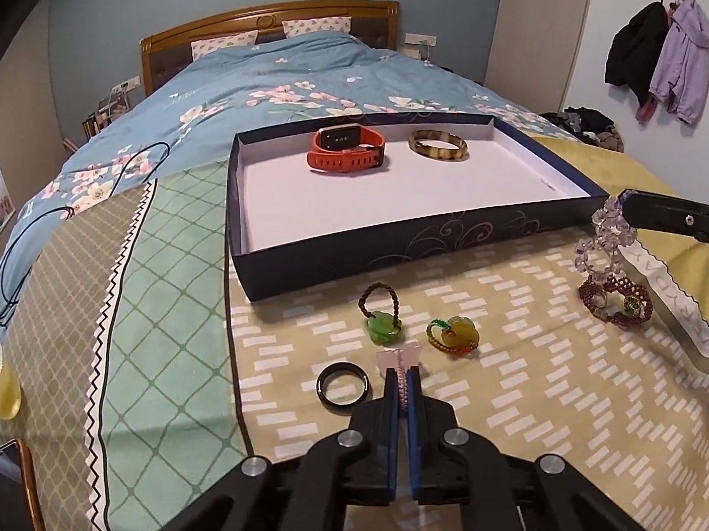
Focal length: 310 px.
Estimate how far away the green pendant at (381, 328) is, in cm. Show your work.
Real span ≈ 1.6 cm
Opposite edges: (366, 328), (401, 328)
Span in pixels = 401 − 366 = 35 px
Depth = focal length × real span / span in pixels = 310 × 1.6 / 35 = 14.2 cm
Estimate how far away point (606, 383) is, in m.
0.138
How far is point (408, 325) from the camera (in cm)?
15.2
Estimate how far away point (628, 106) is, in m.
1.117
